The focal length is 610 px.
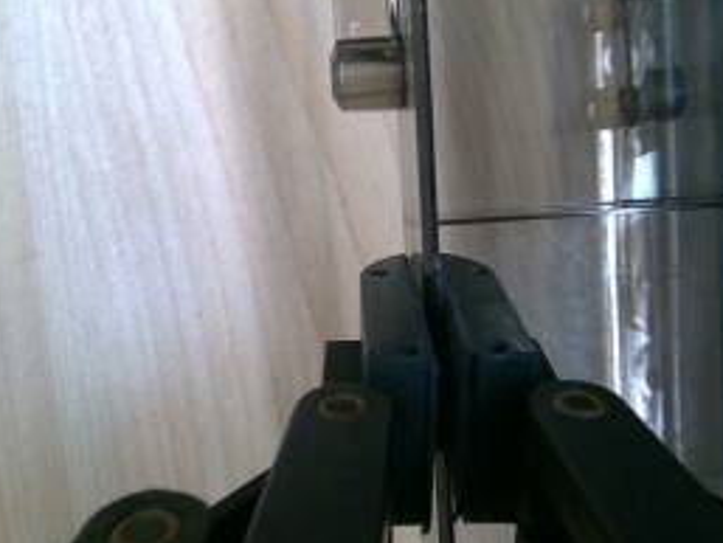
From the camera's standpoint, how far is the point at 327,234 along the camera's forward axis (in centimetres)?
14.8

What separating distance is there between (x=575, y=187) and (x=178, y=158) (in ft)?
0.32

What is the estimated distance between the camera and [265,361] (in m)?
0.15

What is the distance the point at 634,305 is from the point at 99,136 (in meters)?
0.14

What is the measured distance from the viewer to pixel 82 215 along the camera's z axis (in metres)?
0.14

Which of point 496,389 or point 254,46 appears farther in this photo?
point 254,46

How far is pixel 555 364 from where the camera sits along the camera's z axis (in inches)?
6.15

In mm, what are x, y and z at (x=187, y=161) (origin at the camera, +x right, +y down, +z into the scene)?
(-41, -26, 144)

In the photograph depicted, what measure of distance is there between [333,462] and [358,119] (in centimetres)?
10.0

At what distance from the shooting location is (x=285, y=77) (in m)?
0.14

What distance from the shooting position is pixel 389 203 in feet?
0.49

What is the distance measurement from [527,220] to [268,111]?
68mm

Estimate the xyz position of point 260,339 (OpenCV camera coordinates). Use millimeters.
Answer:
(-25, 16, 151)

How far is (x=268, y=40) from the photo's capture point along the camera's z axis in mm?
141

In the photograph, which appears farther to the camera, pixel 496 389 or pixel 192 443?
pixel 192 443

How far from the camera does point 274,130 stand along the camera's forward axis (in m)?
0.14

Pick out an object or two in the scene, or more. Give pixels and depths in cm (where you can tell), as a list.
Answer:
- box (690, 139): 15.0 cm
- small metal-and-clear knob (367, 66)
